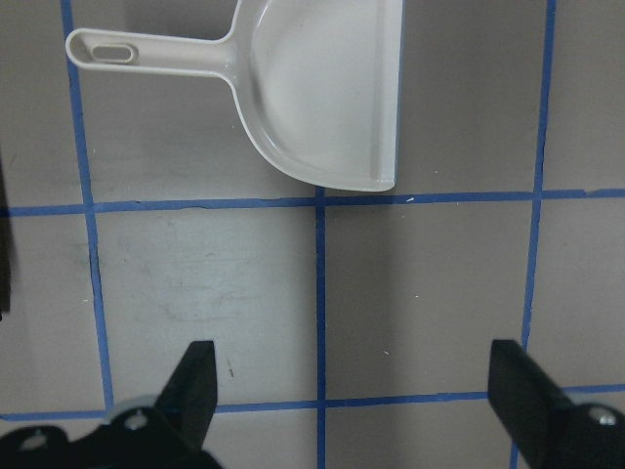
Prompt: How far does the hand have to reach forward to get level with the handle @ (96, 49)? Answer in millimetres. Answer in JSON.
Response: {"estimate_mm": 228}

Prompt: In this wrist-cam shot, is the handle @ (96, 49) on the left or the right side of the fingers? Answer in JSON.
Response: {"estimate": "left"}

